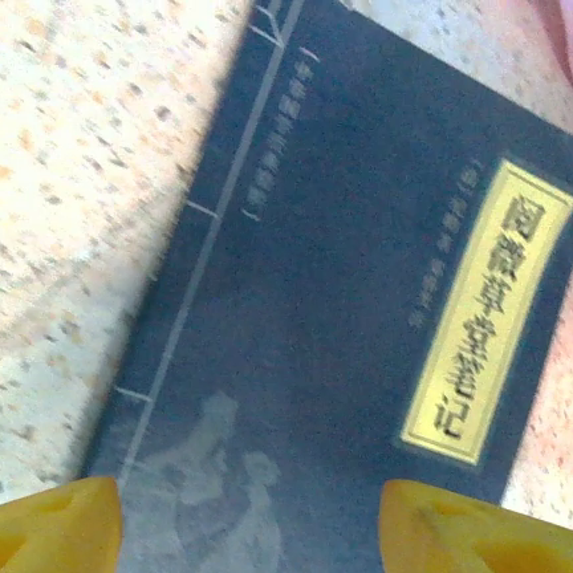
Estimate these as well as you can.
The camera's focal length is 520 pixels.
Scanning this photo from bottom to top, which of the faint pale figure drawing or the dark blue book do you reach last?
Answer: the dark blue book
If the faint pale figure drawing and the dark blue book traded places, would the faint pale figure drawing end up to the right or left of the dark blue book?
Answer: right
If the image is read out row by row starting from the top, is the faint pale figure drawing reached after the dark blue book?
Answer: yes
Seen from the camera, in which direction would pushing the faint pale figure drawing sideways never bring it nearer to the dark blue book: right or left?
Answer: left
